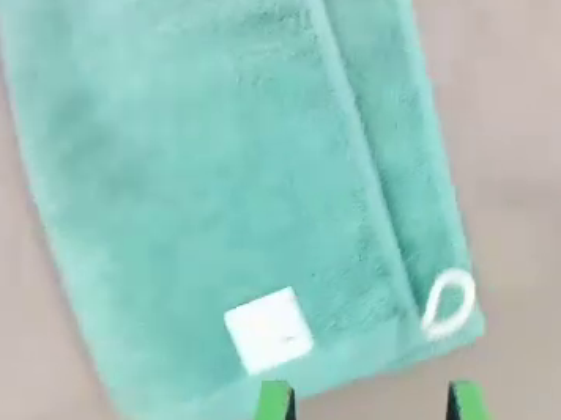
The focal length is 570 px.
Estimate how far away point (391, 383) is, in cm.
28.9
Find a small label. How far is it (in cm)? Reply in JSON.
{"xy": [267, 327], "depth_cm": 27.1}
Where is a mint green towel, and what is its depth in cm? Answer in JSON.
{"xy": [218, 81], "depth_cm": 24.3}
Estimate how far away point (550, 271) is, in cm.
29.3
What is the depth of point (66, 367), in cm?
25.9
